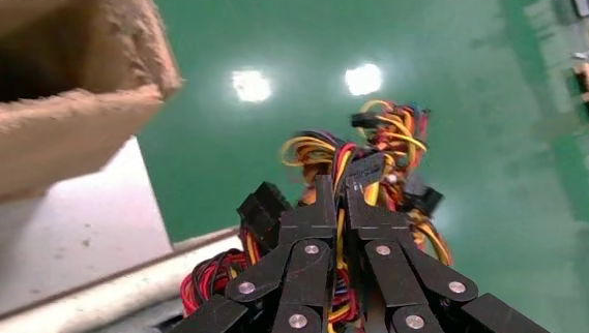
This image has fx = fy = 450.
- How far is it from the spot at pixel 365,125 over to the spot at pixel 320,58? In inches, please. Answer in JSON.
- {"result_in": 71.1}
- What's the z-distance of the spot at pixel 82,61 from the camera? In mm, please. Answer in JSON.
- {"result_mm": 350}
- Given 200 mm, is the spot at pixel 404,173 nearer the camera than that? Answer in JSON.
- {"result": false}
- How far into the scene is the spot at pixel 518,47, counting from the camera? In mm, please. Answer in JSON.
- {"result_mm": 3669}
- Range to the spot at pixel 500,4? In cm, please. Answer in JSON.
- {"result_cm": 364.5}
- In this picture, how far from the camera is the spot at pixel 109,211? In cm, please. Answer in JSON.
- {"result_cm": 51.8}
